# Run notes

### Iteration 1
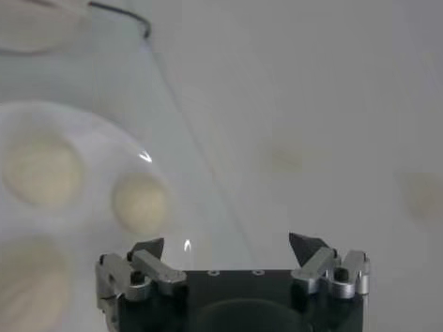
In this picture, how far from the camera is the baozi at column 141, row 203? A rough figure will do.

about 45 cm


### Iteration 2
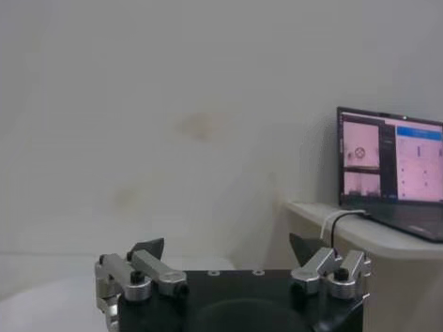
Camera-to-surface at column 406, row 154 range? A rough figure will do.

about 85 cm

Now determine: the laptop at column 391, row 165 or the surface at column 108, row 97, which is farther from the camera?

the laptop at column 391, row 165

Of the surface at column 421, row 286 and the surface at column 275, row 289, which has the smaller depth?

the surface at column 275, row 289

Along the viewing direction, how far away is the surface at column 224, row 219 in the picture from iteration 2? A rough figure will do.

about 80 cm

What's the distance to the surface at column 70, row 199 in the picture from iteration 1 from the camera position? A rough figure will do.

about 36 cm

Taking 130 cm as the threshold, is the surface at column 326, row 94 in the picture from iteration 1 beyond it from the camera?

no

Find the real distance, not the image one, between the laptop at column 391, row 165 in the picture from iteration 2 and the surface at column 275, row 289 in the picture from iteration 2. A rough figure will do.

about 80 cm

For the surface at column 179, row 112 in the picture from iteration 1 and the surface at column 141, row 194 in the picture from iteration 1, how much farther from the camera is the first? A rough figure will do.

about 21 cm

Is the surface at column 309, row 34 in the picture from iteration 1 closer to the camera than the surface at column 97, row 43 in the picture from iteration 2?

yes

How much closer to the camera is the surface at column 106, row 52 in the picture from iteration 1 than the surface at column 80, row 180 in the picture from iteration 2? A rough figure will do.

9 cm

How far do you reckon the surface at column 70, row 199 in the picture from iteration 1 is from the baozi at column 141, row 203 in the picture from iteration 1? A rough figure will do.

about 11 cm

